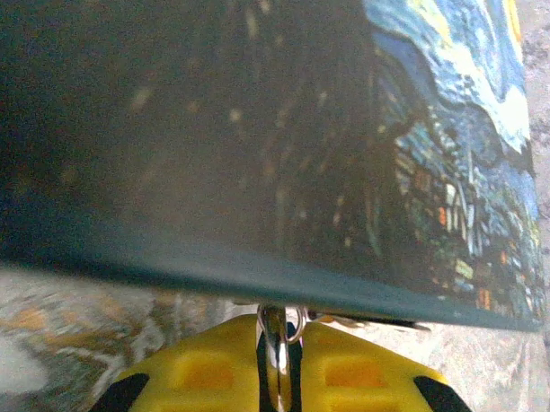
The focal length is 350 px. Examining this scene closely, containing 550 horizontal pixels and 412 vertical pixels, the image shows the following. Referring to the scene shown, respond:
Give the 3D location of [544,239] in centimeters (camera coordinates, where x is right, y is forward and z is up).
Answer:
(40.3, 52.1, -5.0)

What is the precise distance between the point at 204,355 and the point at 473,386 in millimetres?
277

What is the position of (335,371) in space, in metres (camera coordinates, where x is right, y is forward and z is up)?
(0.012, 0.070, -0.033)

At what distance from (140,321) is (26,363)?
2.6 cm

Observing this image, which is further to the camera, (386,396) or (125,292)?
(125,292)

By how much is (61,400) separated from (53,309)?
2.0cm

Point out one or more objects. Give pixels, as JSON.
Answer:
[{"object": "metal ring", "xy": [301, 325]}]

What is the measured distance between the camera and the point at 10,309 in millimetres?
74

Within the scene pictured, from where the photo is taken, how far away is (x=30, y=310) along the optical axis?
0.249ft

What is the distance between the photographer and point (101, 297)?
8.7cm

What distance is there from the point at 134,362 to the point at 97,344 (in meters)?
0.011

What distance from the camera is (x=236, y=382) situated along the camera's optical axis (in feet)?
0.203

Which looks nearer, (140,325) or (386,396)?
(386,396)

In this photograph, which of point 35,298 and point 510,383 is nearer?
point 35,298

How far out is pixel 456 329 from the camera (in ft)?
0.833

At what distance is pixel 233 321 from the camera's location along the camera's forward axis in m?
0.087

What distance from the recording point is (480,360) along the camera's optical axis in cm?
28.5

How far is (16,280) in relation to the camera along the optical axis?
0.075m
